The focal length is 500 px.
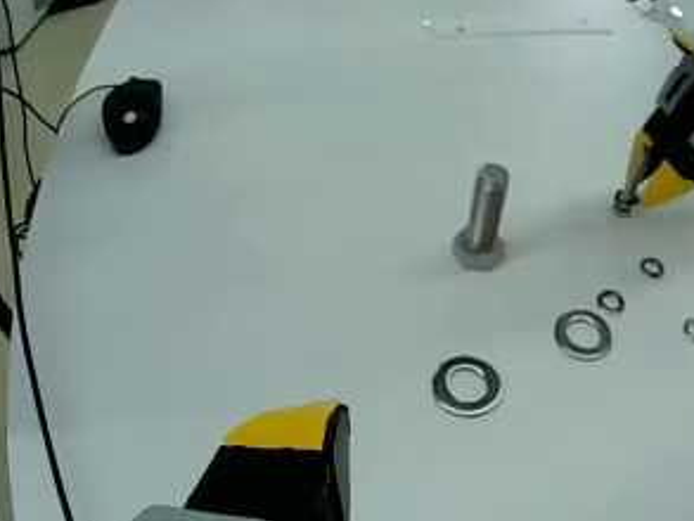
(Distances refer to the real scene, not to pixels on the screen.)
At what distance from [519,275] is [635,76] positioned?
1.312ft

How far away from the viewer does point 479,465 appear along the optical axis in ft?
0.744

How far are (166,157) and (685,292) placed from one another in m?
0.414

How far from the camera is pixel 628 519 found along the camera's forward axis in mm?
195

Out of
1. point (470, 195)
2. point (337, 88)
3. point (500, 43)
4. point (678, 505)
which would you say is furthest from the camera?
point (500, 43)

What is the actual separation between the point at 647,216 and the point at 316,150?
0.273 meters

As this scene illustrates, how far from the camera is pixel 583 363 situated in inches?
10.23

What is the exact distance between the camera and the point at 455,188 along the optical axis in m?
0.368

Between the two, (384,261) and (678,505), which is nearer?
(678,505)

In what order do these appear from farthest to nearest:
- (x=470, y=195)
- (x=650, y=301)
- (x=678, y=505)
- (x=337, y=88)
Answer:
1. (x=337, y=88)
2. (x=470, y=195)
3. (x=650, y=301)
4. (x=678, y=505)

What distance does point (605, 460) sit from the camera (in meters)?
0.218

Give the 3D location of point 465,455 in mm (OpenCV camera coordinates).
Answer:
(52, 97, 230)

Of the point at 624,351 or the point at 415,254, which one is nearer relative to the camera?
the point at 624,351

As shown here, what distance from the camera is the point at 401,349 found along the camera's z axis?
27.6cm

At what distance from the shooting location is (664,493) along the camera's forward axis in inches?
7.86

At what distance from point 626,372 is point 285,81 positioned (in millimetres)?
407

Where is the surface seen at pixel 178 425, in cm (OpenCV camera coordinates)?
(-9.3, 8.6, 24.6)

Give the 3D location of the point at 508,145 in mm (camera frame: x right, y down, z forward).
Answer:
(137, -99, 407)

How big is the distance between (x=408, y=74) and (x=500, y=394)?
361 millimetres

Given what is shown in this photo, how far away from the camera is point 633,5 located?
0.742 meters

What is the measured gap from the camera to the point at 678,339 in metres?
0.262

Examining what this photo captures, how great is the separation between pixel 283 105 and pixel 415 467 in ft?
1.124

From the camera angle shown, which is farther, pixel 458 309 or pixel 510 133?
pixel 510 133
